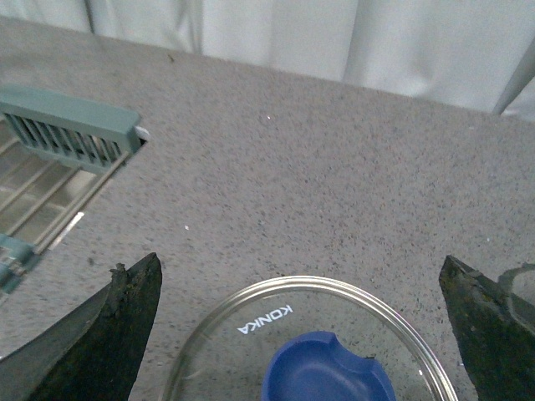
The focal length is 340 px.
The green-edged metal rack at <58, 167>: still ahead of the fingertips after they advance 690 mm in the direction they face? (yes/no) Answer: no
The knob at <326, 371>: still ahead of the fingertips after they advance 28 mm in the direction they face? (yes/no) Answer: no
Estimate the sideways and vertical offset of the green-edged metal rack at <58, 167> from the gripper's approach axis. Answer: left: 26 cm and down: 9 cm
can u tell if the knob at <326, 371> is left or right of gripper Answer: right
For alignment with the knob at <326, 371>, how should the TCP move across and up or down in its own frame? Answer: right: 2 cm and down: 7 cm
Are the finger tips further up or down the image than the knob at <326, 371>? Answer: up
